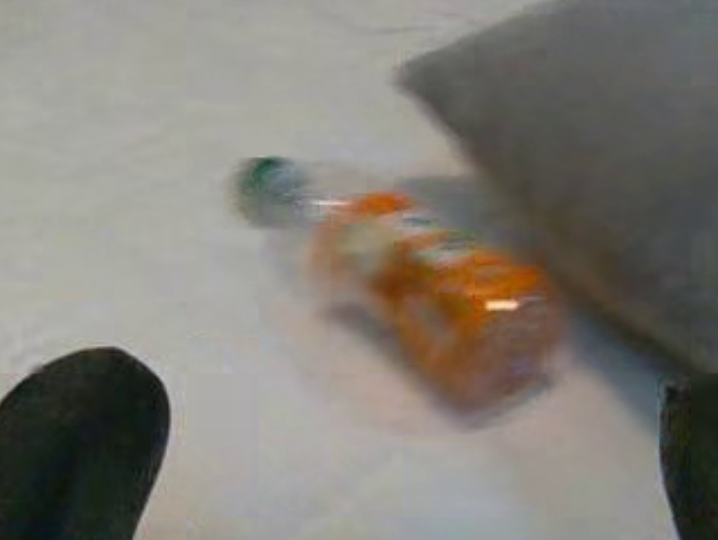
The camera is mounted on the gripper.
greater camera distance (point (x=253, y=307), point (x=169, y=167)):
Point (x=169, y=167)
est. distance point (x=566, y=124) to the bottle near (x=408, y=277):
3 inches
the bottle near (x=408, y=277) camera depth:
14 inches
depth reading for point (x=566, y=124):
14 inches
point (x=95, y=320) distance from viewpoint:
15 inches
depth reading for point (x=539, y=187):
14 inches
